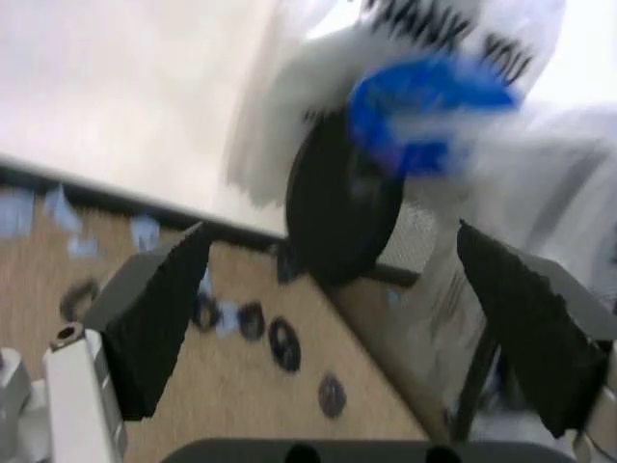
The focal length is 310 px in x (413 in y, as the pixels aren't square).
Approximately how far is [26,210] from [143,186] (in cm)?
16.2

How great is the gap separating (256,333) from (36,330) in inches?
12.68

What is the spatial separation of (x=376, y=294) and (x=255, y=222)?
348 millimetres

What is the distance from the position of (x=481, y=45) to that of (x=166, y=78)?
368 millimetres

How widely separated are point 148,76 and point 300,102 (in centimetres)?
19.8

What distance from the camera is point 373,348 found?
0.707 m

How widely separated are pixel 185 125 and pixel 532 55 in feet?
1.439

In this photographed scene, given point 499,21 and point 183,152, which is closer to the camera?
point 499,21

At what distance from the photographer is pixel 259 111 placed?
0.344 meters

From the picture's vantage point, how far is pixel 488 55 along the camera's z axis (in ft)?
1.114

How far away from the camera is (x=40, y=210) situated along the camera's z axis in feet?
1.553

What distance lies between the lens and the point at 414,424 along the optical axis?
0.682m

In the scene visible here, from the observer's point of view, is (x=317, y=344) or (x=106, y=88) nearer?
(x=106, y=88)

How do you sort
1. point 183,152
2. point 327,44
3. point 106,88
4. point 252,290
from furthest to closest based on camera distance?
point 252,290, point 183,152, point 106,88, point 327,44

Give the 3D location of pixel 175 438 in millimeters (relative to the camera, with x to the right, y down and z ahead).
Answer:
(-193, 226, 458)

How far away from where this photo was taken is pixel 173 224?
1.841 ft

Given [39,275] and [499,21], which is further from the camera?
[39,275]

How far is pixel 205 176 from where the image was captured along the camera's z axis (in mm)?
505

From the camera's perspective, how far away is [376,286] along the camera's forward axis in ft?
2.578

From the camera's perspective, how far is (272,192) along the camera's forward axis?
42.2cm

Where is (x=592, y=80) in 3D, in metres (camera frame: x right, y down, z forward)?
(0.406, -0.164, 0.442)

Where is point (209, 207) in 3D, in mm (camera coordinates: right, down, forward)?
(-174, -35, 559)

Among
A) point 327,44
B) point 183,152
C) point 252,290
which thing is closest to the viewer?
point 327,44
